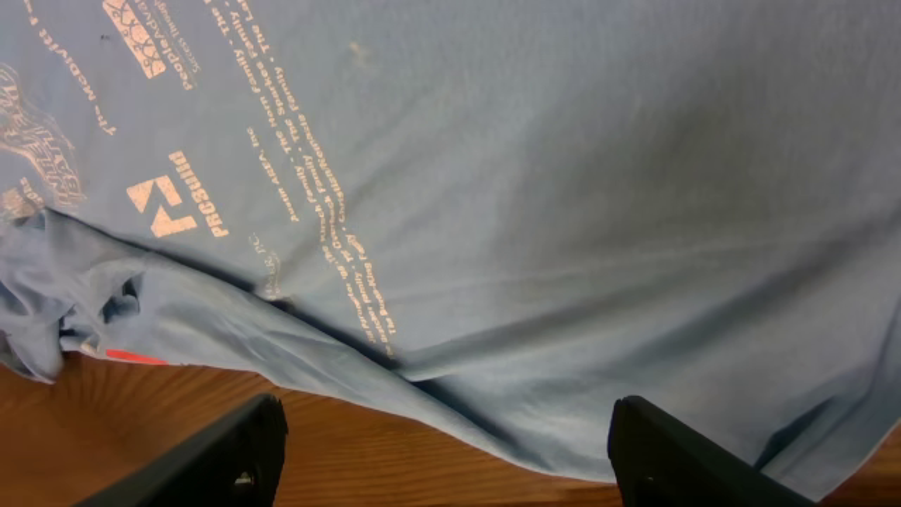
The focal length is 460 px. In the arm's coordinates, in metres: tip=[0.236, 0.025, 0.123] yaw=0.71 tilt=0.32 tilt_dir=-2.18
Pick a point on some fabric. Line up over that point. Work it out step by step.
Fabric: at (499, 211)
Spot straight below the gripper: (540, 191)
Offset right in the image ≈ -0.017 m
Offset up in the image ≈ -0.013 m
Image right, in the arm's axes = (cos(yaw), sin(yaw)) = (cos(0.71), sin(0.71)) = (0.758, 0.652)
Image up, in the arm's axes = (-sin(yaw), cos(yaw)) = (-0.652, 0.758)
Move = offset right * image right + offset up * image up = -0.017 * (0.758, 0.652) + (-0.013) * (-0.652, 0.758) = (-0.004, -0.021) m
Target = tip + move = (0.236, 0.025) + (-0.004, -0.021) = (0.232, 0.004) m
Length of the move = sqrt((-0.004)^2 + (-0.021)^2) = 0.021 m
Lined up already (within 0.02 m)? 0.021 >= 0.02, so no
